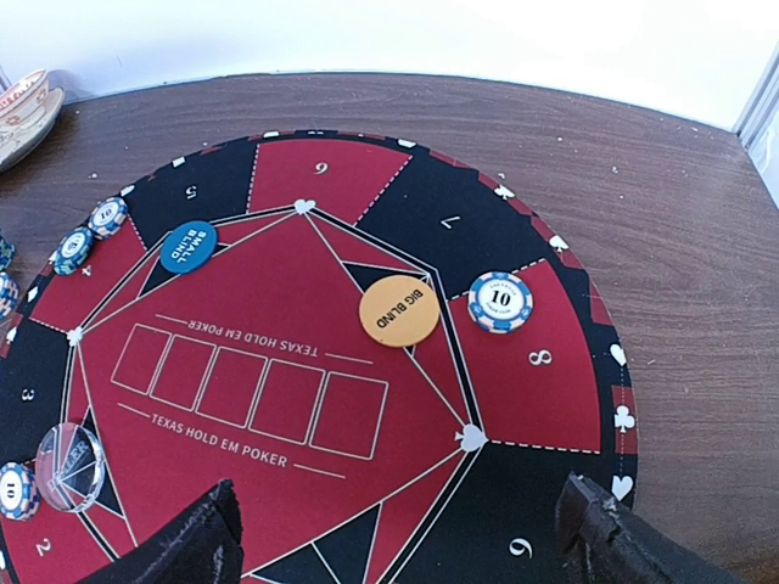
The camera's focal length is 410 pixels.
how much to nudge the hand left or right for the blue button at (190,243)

Left 0.157 m

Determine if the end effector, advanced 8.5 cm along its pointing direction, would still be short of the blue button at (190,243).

Yep

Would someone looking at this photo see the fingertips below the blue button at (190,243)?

Yep

